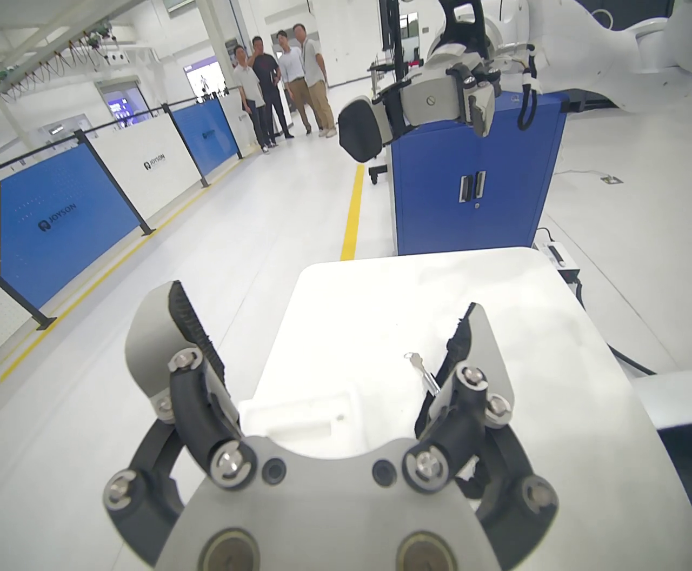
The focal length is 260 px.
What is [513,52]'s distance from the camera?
9.34 inches

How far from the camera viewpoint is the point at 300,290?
67.6cm

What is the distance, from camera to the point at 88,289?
238.5cm

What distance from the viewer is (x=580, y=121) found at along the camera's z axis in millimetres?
2909

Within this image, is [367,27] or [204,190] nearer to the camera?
[204,190]

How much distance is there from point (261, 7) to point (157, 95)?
260.4 centimetres

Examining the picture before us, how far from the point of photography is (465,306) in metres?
0.520

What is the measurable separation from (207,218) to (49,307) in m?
1.709

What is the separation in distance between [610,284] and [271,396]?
1722 millimetres

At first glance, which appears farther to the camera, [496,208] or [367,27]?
[367,27]

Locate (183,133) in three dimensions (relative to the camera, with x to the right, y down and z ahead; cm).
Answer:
(-216.2, -230.1, 366.6)

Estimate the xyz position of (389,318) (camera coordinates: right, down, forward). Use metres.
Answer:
(0.123, 0.059, 0.543)

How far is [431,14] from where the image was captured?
14.035 feet

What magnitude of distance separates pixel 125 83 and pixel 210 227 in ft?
13.427

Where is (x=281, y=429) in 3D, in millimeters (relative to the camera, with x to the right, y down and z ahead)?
(-75, 210, 388)

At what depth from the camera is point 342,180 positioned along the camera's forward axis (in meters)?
2.909

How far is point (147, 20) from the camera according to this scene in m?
4.206

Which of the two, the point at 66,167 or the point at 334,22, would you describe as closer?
the point at 66,167

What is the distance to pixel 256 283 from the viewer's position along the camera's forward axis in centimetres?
183.5

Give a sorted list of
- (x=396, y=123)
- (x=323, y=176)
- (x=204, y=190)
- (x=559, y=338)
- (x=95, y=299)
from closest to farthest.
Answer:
(x=396, y=123), (x=559, y=338), (x=95, y=299), (x=323, y=176), (x=204, y=190)

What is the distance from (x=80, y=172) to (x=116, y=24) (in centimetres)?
425.7

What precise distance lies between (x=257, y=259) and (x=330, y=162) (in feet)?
7.103

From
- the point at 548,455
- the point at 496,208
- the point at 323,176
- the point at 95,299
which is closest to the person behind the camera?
the point at 548,455
